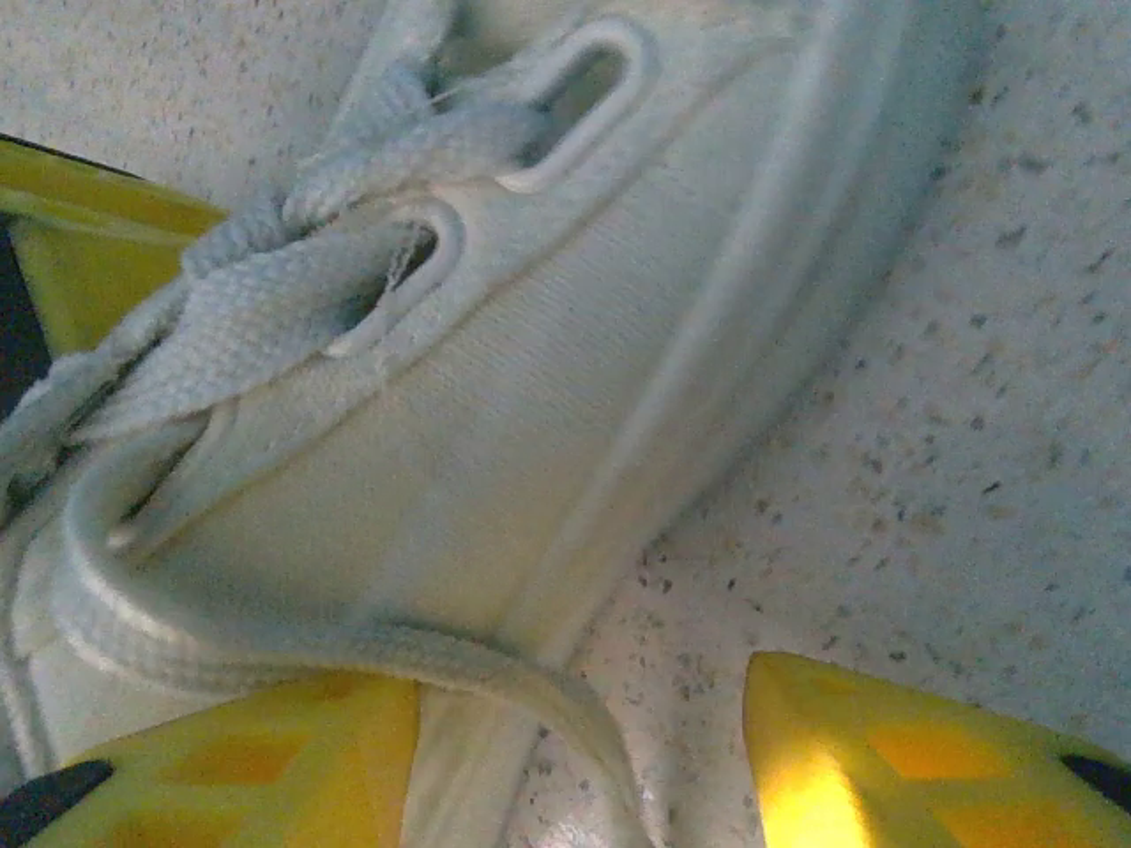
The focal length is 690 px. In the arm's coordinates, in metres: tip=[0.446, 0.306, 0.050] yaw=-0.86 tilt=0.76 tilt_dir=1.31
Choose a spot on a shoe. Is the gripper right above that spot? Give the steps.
Shoe: pixel (421, 393)
Spot straight below the gripper: (677, 647)
Gap right in the image ≈ -0.011 m
Gap up in the image ≈ 0.038 m
Image right, in the arm's axes = (cos(yaw), sin(yaw)) = (cos(-0.86), sin(-0.86)) = (0.652, -0.758)
Image up, in the arm's axes = (-sin(yaw), cos(yaw)) = (0.758, 0.652)
Move = gap right * image right + gap up * image up = -0.011 * (0.652, -0.758) + 0.038 * (0.758, 0.652) = (0.022, 0.033) m
Goal = tip + move = (0.446, 0.306) + (0.022, 0.033) = (0.468, 0.339) m
Distance to move = sqrt(0.022^2 + 0.033^2) = 0.040 m
Lined up (within 0.02 m)? 0.040 >= 0.02, so no
